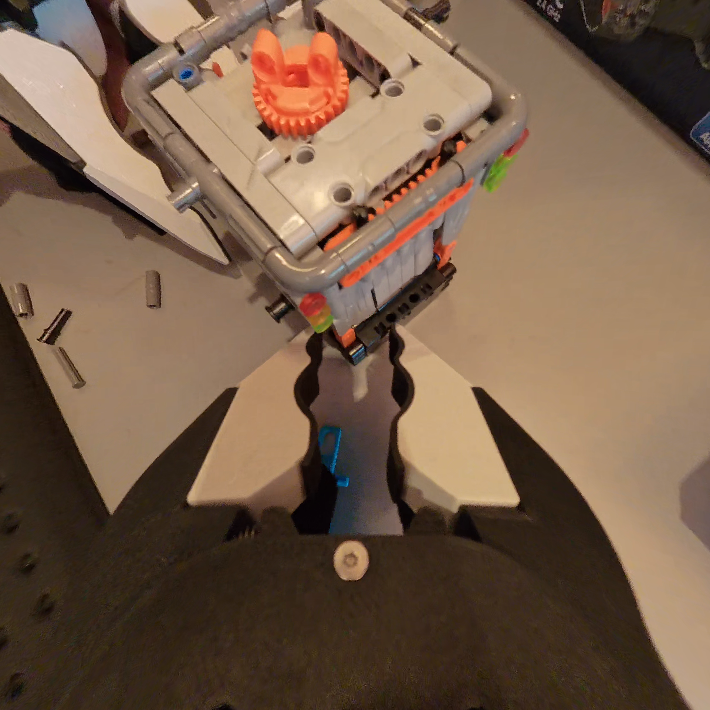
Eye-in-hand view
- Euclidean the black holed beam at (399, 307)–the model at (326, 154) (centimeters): 8.3
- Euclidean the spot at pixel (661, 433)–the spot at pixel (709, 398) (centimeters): 3.3
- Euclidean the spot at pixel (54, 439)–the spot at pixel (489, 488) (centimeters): 22.4
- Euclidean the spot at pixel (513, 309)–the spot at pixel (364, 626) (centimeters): 17.4
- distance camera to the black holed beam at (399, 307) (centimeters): 15.1
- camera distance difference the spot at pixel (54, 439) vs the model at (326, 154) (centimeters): 8.8
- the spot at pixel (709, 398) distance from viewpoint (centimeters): 15.7
